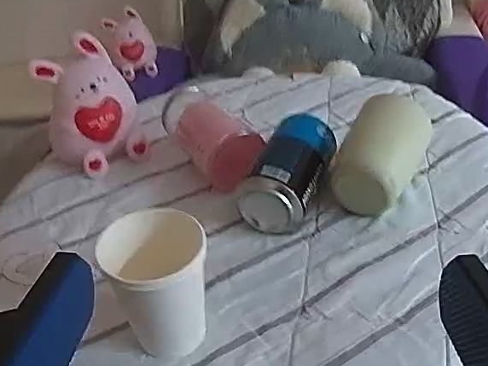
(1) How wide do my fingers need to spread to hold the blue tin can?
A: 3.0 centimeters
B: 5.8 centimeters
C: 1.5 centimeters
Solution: B
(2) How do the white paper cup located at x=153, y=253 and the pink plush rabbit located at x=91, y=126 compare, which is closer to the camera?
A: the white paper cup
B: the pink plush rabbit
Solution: A
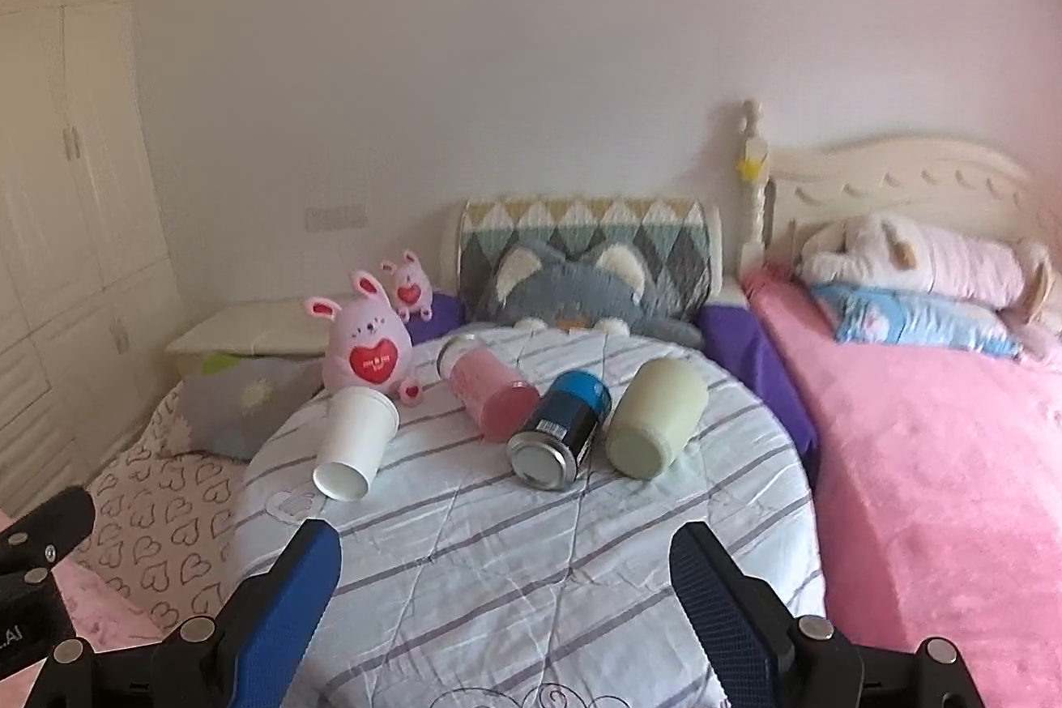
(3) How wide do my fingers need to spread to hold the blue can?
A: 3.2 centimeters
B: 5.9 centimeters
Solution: B
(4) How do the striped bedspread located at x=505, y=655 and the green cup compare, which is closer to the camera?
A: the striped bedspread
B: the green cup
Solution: A
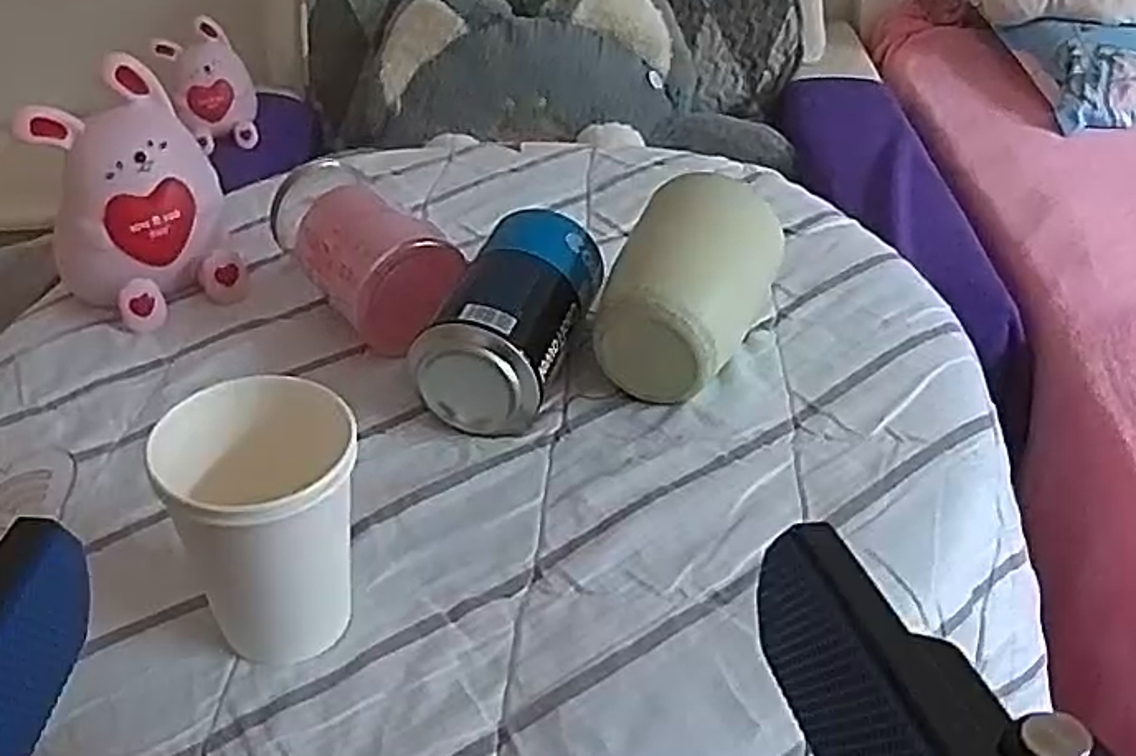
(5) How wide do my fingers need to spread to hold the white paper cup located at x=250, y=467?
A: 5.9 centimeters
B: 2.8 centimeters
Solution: A
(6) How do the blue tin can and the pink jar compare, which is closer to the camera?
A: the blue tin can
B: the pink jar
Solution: A
